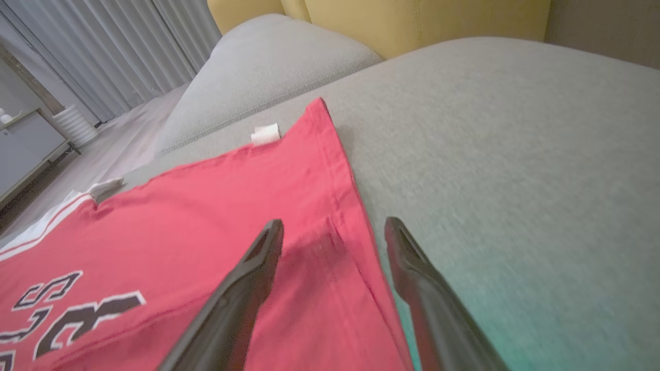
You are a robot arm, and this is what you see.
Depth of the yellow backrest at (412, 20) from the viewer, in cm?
45.1 cm
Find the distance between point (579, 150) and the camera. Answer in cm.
14.3 cm
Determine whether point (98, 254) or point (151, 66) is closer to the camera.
point (98, 254)
